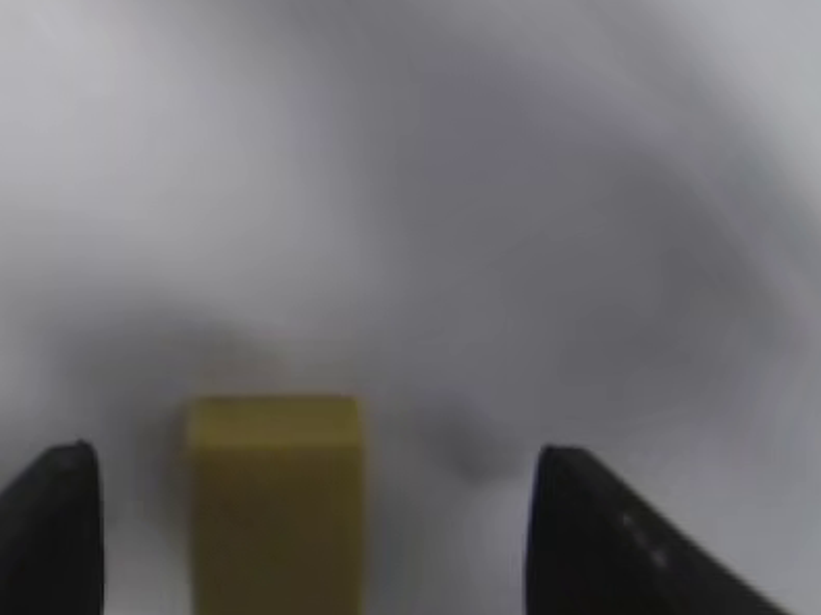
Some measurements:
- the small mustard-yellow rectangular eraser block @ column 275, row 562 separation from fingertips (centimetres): 0.9
